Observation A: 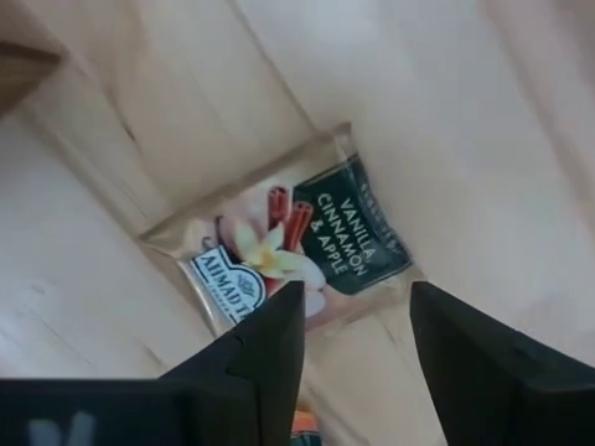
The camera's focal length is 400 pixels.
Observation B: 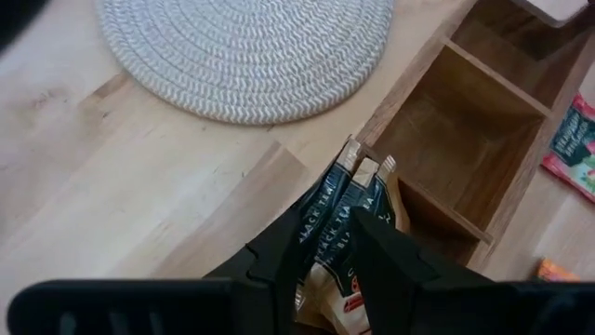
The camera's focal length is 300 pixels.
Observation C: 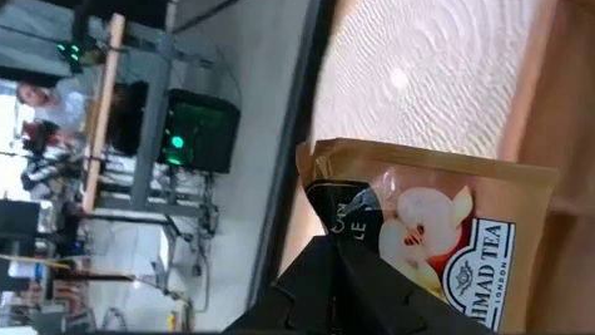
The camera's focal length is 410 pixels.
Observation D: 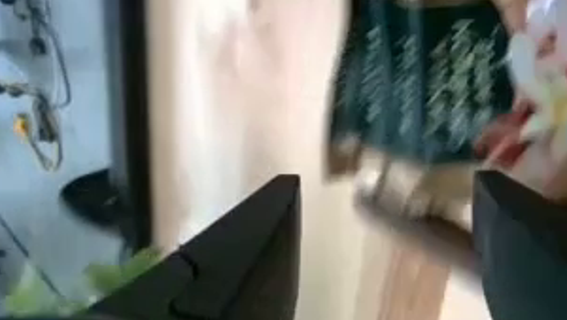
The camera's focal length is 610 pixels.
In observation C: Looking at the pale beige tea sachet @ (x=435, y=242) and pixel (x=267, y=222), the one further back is pixel (x=267, y=222).
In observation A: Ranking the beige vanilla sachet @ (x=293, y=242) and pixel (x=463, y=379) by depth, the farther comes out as the beige vanilla sachet @ (x=293, y=242).
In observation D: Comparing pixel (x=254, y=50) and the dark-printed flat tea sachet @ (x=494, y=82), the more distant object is pixel (x=254, y=50).
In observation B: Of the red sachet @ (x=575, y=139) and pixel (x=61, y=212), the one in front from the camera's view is pixel (x=61, y=212).
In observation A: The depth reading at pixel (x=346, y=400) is 0.152 m.
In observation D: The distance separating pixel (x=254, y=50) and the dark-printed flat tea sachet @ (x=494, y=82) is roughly 0.168 m.
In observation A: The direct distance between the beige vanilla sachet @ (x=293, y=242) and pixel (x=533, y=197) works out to 0.082 m.
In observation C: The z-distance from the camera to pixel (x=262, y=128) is 2.301 m.
